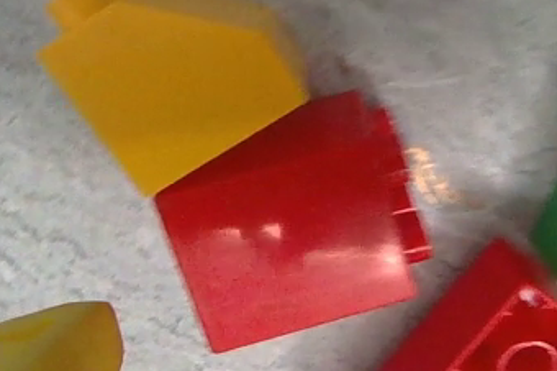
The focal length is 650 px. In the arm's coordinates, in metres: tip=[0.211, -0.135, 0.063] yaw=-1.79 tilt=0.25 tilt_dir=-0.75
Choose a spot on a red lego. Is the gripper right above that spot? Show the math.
Red lego: at (284, 248)
Where the gripper would land: (358, 263)
Gap right in the image ~ -0.013 m
Gap up in the image ~ 0.003 m
Image right, in the arm's axes = (cos(yaw), sin(yaw)) = (cos(-1.79), sin(-1.79)) = (-0.217, -0.976)
Image up, in the arm's axes = (-sin(yaw), cos(yaw)) = (0.976, -0.217)
Move = gap right * image right + gap up * image up = -0.013 * (-0.217, -0.976) + 0.003 * (0.976, -0.217) = (0.006, 0.012) m
Goal = tip + move = (0.211, -0.135) + (0.006, 0.012) = (0.217, -0.123) m
Length of the move = sqrt(0.006**2 + 0.012**2) = 0.013 m
Lined up (within 0.02 m)? 0.013 < 0.02, so yes
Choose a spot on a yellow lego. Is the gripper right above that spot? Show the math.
Yellow lego: at (169, 76)
Where the gripper would land: (358, 263)
Gap right in the image ~ -0.030 m
Gap up in the image ~ 0.035 m
Image right, in the arm's axes = (cos(yaw), sin(yaw)) = (cos(-1.79), sin(-1.79)) = (-0.217, -0.976)
Image up, in the arm's axes = (-sin(yaw), cos(yaw)) = (0.976, -0.217)
Move = gap right * image right + gap up * image up = -0.030 * (-0.217, -0.976) + 0.035 * (0.976, -0.217) = (0.041, 0.022) m
Goal = tip + move = (0.211, -0.135) + (0.041, 0.022) = (0.252, -0.113) m
Length of the move = sqrt(0.041**2 + 0.022**2) = 0.047 m
Lined up (within 0.02 m)? 0.047 >= 0.02, so no
